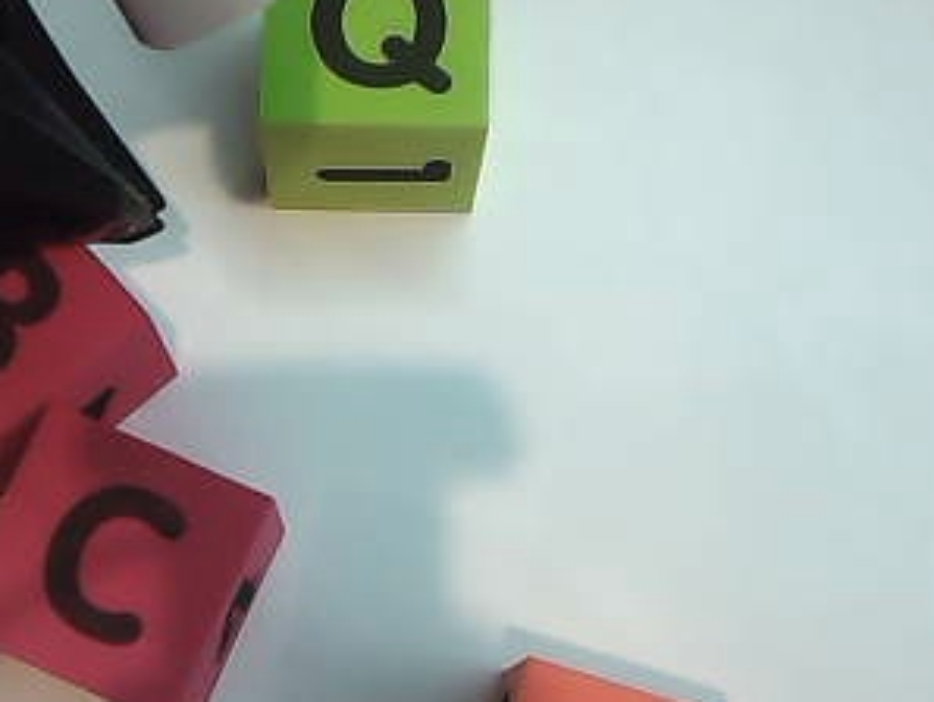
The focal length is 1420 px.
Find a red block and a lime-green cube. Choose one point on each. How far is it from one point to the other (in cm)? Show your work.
Red block: at (120, 565), depth ≈ 28.4 cm
Lime-green cube: at (377, 42), depth ≈ 30.7 cm
Difference across the image ≈ 12.2 cm
Depth difference = 30.7 − 28.4 = 2.3 cm
Distance = √(difference across the image² + depth difference²) = √(12.2² + 2.3²) = 12.4 cm
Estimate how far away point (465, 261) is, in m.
0.348
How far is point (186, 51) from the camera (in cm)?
36.3
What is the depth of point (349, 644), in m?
0.328
